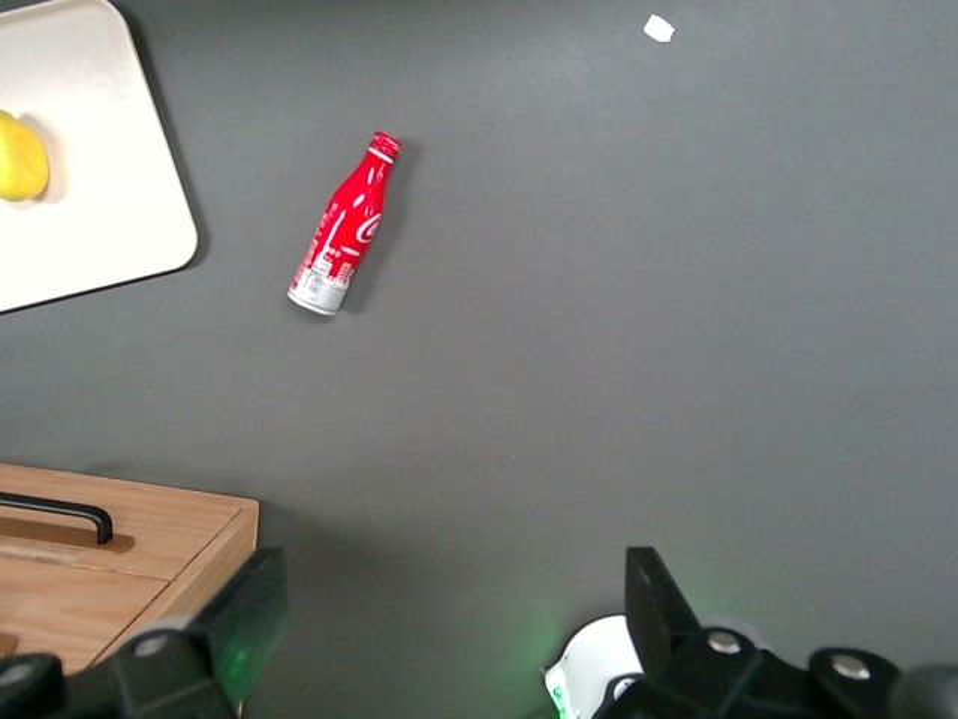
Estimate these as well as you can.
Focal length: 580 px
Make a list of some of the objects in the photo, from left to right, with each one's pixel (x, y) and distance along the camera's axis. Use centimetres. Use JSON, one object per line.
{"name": "wooden drawer box", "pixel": [68, 595], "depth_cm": 46.1}
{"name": "white tray", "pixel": [113, 208], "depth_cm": 59.2}
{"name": "red coca-cola bottle", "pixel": [348, 225], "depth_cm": 54.9}
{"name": "small white paper piece", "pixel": [659, 29], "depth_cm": 56.1}

